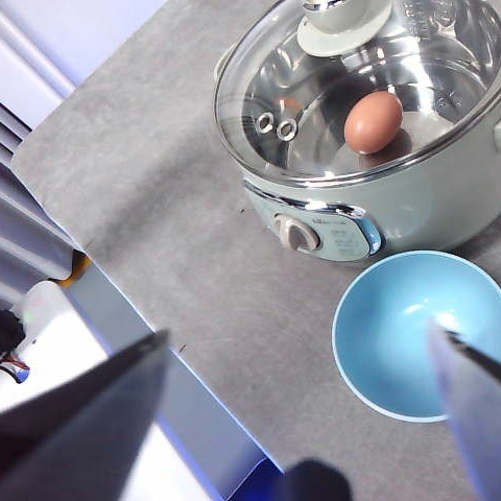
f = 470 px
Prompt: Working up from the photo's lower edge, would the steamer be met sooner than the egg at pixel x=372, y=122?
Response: Yes.

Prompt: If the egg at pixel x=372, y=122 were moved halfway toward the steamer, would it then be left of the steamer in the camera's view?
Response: Yes.

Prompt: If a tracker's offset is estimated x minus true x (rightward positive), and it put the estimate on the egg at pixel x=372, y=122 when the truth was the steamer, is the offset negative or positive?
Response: Negative.

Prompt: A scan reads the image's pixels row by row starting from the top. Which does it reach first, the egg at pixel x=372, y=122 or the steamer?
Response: The egg.

